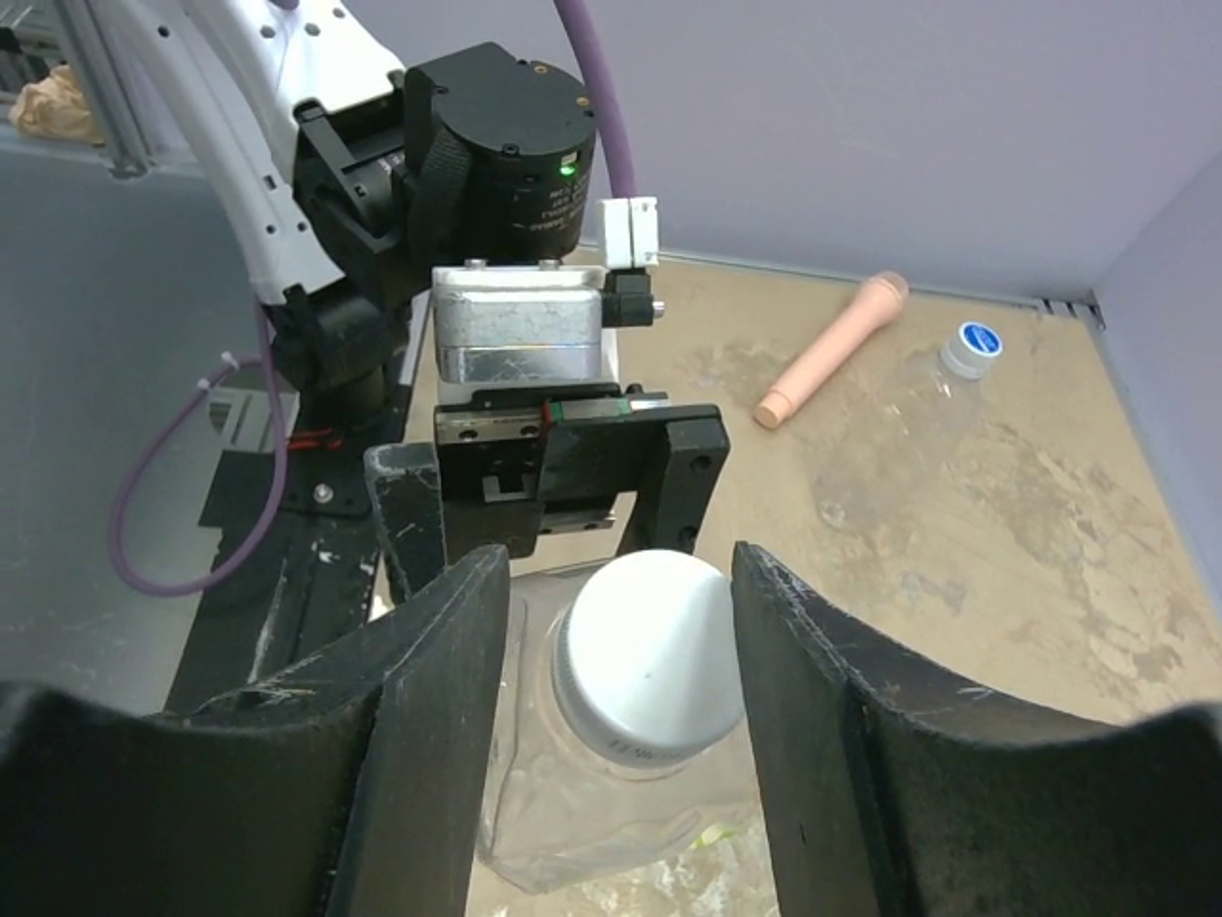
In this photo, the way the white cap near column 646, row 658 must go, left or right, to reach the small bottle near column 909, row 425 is right.
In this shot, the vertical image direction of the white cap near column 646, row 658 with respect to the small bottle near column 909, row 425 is down.
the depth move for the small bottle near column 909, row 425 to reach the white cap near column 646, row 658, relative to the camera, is closer
